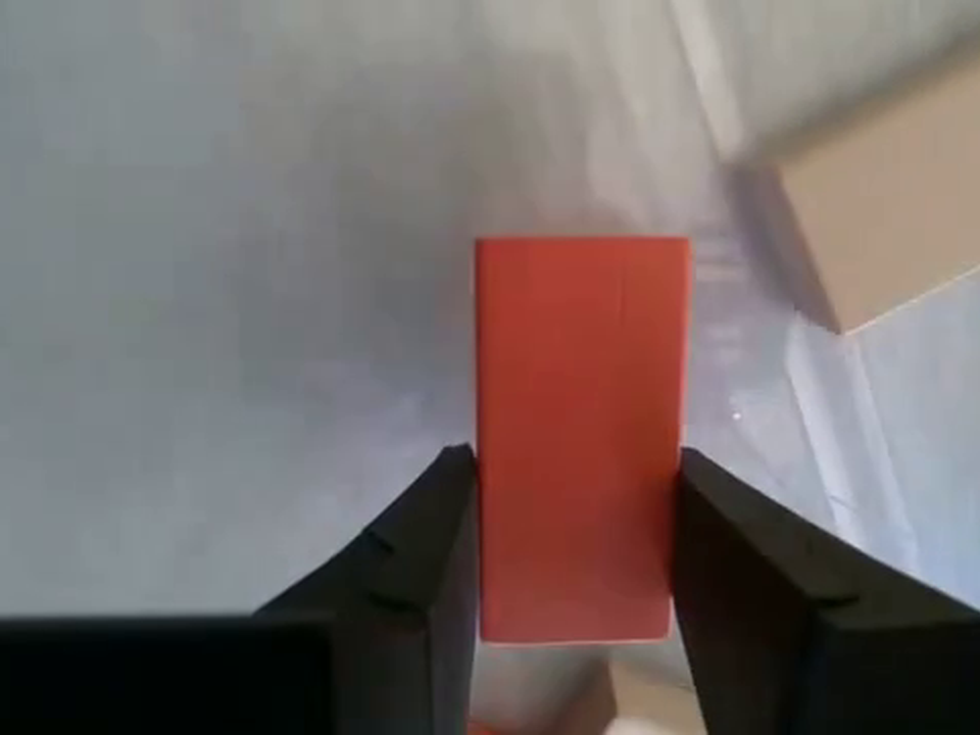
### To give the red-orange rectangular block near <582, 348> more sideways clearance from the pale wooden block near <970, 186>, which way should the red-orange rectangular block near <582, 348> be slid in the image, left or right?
left

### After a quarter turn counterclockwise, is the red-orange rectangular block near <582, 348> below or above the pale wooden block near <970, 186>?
below

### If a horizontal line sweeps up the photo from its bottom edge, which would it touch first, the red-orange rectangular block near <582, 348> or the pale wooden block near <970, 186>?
the red-orange rectangular block

